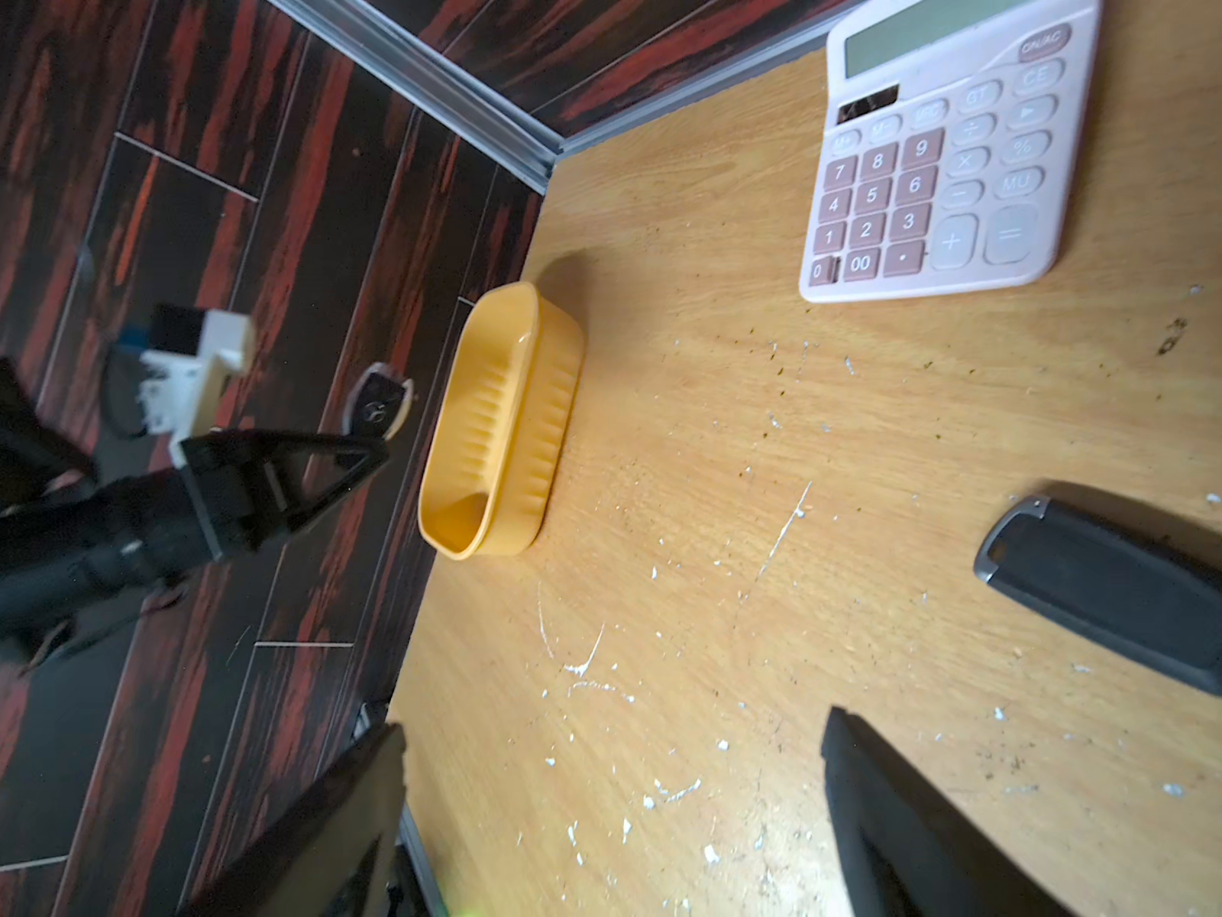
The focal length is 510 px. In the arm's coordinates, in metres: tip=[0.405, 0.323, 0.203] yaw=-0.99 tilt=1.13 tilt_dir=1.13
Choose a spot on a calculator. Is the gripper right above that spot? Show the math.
Calculator: pixel (956, 81)
Going straight down, the gripper lands at: (952, 722)
Error right in the picture ≈ 0.075 m
Error up in the picture ≈ 0.265 m
Picture right, in the arm's axes = (cos(yaw), sin(yaw)) = (cos(-0.99), sin(-0.99)) = (0.549, -0.836)
Picture up, in the arm's axes = (-sin(yaw), cos(yaw)) = (0.836, 0.549)
Move = error right × picture right + error up × picture up = 0.075 × (0.549, -0.836) + 0.265 × (0.836, 0.549) = (0.263, 0.083) m
Goal = tip + move = (0.405, 0.323) + (0.263, 0.083) = (0.668, 0.406) m
Length of the move = √(0.263² + 0.083²) = 0.276 m
Lined up (within 0.02 m)? 0.276 ≥ 0.02, so no
